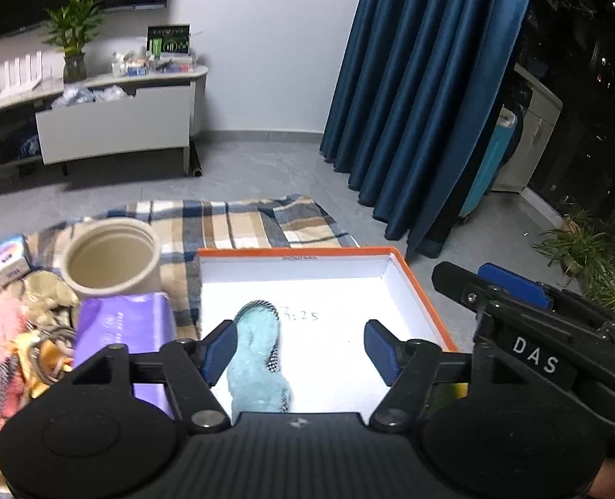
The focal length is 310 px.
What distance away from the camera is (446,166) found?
833 millimetres

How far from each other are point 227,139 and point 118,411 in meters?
1.597

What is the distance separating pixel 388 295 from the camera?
348mm

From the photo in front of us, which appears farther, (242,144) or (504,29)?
(242,144)

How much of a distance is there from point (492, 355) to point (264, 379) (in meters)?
0.174

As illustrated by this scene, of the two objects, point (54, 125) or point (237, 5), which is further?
point (237, 5)

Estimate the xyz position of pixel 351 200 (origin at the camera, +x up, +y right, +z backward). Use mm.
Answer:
(207, 183, -1290)

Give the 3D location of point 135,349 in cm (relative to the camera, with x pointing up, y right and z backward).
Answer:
(-5.7, -9.8, -15.3)

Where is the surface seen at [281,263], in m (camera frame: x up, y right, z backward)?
(-0.014, -0.027, -0.325)

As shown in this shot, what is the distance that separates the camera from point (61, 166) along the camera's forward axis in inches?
41.80

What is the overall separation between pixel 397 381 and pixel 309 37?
1.572m

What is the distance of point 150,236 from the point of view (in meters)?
0.225

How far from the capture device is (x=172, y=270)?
32.5 centimetres

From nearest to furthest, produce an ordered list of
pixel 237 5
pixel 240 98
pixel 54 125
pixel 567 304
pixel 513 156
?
pixel 567 304, pixel 54 125, pixel 237 5, pixel 240 98, pixel 513 156

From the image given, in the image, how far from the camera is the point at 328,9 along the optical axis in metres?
1.156

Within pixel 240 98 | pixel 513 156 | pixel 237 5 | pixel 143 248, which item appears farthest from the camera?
pixel 513 156

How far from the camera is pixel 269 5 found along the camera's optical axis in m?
1.075

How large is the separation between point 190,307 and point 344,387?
168 millimetres

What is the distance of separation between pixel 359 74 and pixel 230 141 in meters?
0.724

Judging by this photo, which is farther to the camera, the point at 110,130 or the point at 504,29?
the point at 110,130

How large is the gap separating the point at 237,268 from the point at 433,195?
29.84 inches

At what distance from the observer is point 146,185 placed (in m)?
1.083

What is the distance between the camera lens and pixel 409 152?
0.994 metres
